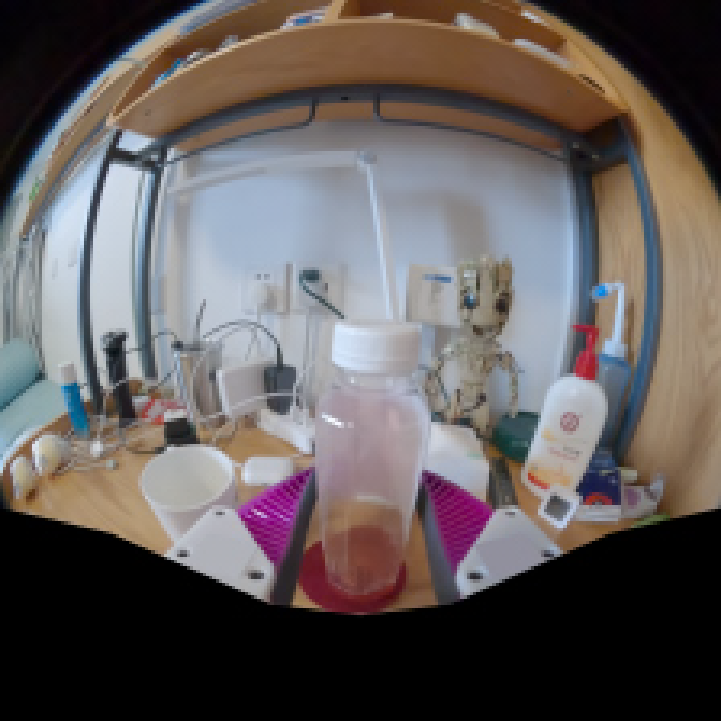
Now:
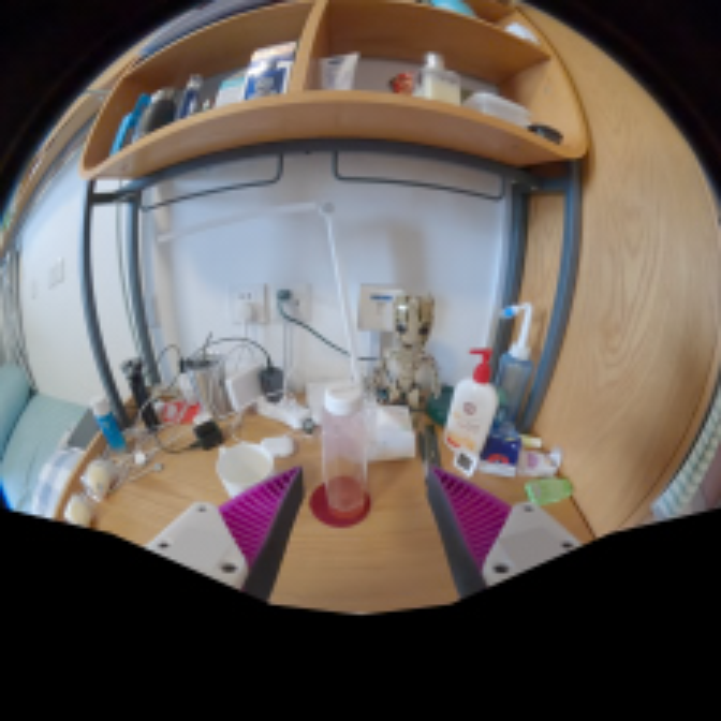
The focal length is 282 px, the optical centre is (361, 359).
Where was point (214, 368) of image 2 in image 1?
[204, 352]
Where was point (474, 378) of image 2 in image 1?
[577, 373]
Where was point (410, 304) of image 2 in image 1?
[481, 264]
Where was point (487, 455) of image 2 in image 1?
[585, 495]
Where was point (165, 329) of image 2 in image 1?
[169, 317]
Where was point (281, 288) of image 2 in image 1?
[308, 267]
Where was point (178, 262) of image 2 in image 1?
[193, 236]
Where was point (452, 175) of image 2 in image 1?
[509, 151]
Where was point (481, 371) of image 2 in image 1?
[585, 363]
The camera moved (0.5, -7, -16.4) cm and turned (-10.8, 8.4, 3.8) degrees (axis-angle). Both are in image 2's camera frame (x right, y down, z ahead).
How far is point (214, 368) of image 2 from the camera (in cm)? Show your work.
In image 1: (204, 352)
Lens distortion: too large to triangulate
Depth by eye ≈ 46.2 cm
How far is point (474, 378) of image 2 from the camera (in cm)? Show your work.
In image 1: (577, 373)
Lens distortion: too large to triangulate
Depth by eye ≈ 40.1 cm
